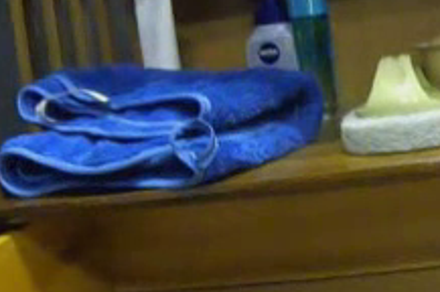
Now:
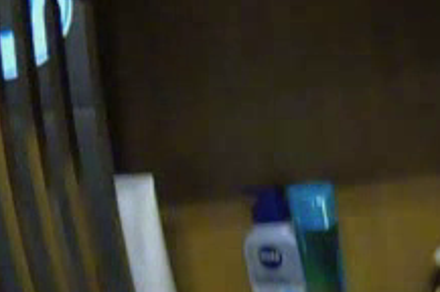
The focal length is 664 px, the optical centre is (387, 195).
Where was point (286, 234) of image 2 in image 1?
[284, 29]
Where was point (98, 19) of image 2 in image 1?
out of view
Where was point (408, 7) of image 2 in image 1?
out of view
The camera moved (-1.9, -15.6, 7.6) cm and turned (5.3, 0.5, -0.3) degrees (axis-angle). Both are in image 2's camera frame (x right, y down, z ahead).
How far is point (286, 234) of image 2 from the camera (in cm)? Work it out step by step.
Same point in image 1: (284, 29)
Lens distortion: too large to triangulate
Depth by eye: about 54.7 cm
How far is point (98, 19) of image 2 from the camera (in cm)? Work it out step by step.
Same point in image 1: out of view, so can't triangulate
Depth by eye: about 57.0 cm
